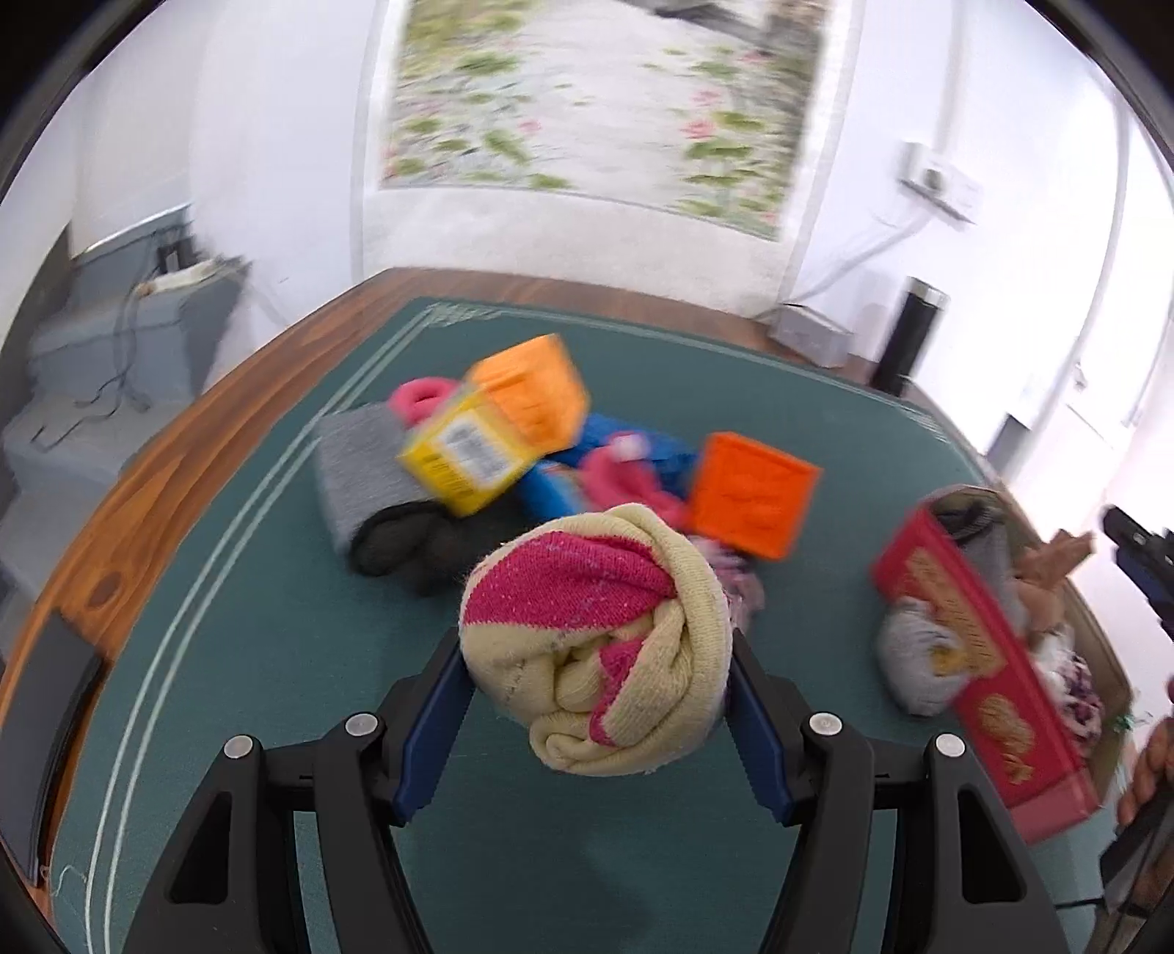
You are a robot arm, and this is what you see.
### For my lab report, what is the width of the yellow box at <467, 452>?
4.8 cm.

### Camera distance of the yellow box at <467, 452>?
19.4 cm.

